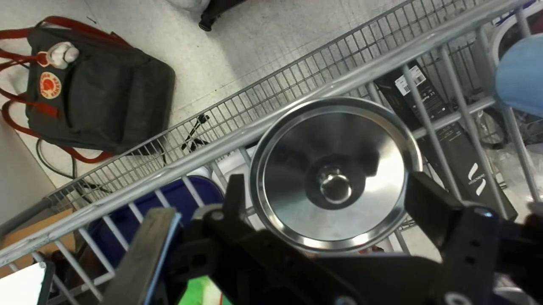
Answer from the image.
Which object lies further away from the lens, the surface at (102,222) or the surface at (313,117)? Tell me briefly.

The surface at (102,222) is farther.

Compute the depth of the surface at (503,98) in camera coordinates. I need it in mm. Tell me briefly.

Somewhere near 158 millimetres.

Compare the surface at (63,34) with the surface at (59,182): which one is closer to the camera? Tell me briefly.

Going with the surface at (63,34).

